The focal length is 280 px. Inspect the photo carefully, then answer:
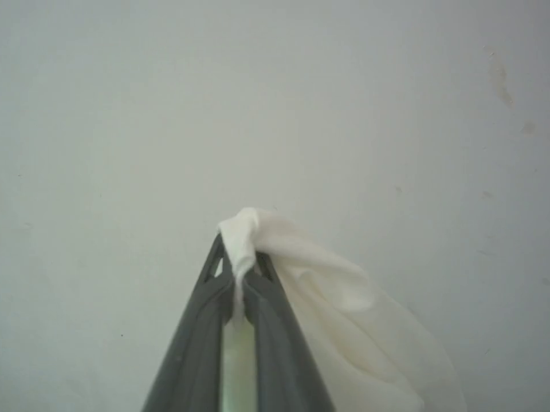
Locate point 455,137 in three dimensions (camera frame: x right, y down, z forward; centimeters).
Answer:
(22.9, -8.8, 37.8)

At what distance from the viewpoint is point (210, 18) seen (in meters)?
0.341

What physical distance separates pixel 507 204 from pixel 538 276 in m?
0.126

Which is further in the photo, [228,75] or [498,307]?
[498,307]

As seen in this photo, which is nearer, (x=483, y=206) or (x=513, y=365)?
(x=483, y=206)

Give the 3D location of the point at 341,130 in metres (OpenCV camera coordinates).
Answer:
(0.087, -0.099, 0.383)

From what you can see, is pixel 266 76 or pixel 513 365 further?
pixel 513 365

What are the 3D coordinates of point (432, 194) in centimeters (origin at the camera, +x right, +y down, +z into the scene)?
(21.1, -1.5, 40.1)

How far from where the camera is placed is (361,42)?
35.3 centimetres

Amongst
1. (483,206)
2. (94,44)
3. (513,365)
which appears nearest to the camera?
(94,44)

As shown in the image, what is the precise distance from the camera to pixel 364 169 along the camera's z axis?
38.8 cm

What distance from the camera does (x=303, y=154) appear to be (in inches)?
15.30

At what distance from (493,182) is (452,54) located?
6.94 inches

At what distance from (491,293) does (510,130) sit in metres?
0.234

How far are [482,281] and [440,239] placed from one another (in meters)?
0.094

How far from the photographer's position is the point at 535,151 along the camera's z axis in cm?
37.6

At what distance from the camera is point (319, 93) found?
14.51 inches

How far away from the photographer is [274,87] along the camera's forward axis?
366mm

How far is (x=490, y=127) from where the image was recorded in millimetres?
372

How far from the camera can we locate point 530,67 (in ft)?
1.145

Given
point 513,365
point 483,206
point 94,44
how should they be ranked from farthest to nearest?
point 513,365, point 483,206, point 94,44

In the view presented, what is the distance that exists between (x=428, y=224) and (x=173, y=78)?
0.398 metres

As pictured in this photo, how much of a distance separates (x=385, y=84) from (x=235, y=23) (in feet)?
0.668
